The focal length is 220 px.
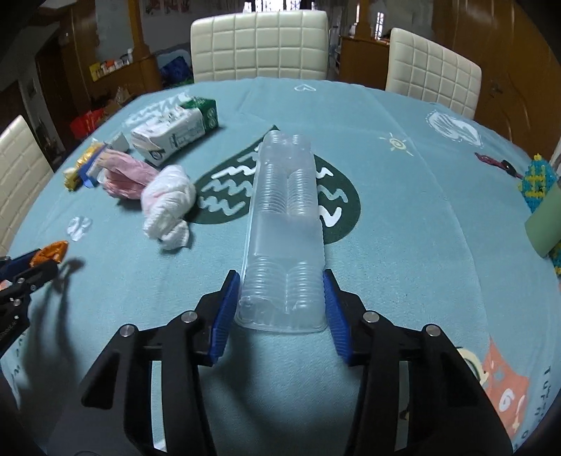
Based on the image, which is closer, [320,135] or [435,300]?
[435,300]

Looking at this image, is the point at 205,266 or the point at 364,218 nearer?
the point at 205,266

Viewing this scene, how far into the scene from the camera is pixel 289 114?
277 millimetres

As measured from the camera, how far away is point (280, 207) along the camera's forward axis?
0.140 m

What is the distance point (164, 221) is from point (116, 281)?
6.4 cm

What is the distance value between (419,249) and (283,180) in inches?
4.64

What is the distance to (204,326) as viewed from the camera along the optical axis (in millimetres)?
72

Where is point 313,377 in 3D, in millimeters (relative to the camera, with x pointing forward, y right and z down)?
(94, 18, 81)

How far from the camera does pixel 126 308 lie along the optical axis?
114mm

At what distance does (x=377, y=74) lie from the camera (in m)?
0.523

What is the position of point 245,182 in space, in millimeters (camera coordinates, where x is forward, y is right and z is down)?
(186, -30, -37)

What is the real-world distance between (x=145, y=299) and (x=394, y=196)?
21.7cm

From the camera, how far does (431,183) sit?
0.190m

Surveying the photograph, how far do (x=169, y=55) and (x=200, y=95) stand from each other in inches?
102.19

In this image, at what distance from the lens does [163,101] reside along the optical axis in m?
0.370

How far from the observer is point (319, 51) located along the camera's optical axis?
0.433 m

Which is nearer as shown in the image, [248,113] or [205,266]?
[205,266]

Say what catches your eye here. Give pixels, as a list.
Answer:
- green cup (543, 225)
- peel (53, 250)
- long clear plastic tray (286, 210)
